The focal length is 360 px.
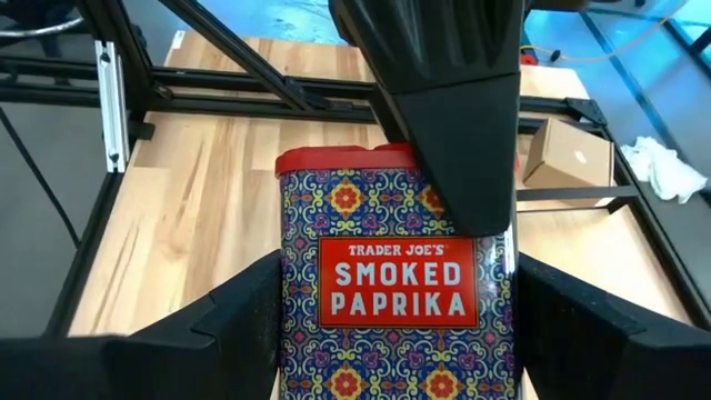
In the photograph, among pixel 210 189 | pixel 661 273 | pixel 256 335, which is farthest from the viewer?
pixel 661 273

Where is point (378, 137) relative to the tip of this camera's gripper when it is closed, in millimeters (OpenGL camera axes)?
(16, 120, -453)

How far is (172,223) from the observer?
42.9cm

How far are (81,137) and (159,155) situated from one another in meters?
0.101

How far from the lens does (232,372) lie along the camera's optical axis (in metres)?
0.063

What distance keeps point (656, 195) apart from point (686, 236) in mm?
222

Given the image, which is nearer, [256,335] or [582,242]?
[256,335]

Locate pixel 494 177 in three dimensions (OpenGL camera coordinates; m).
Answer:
(0.029, 0.005, -0.078)

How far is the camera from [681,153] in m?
2.008

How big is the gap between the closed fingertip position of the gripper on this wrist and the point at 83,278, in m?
0.410

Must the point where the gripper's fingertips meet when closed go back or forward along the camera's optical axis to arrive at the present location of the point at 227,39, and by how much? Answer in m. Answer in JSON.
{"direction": "forward", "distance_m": 0.326}

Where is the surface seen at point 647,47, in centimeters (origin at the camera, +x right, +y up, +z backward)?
(215.8, 117.3, -269.1)

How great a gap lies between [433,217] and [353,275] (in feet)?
0.073

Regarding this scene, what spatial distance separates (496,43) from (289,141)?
0.477 metres

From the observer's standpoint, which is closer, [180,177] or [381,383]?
[381,383]

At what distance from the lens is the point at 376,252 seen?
8.1cm

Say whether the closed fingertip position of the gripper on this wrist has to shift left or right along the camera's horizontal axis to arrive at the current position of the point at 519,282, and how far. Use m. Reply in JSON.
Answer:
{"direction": "right", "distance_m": 0.028}

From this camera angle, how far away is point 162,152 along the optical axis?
1.584 ft

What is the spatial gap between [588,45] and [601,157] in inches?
103.38

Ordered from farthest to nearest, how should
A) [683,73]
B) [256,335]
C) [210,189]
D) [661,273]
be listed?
[683,73] → [661,273] → [210,189] → [256,335]

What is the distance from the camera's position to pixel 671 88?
2.399 meters

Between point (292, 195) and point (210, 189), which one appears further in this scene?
point (210, 189)

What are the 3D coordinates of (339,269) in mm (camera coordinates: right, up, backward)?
(-5, -15, -82)

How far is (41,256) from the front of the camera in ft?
1.255

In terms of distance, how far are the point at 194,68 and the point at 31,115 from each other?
0.224 meters

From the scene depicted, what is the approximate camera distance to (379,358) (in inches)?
3.13

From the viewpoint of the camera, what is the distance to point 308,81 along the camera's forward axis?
0.580m
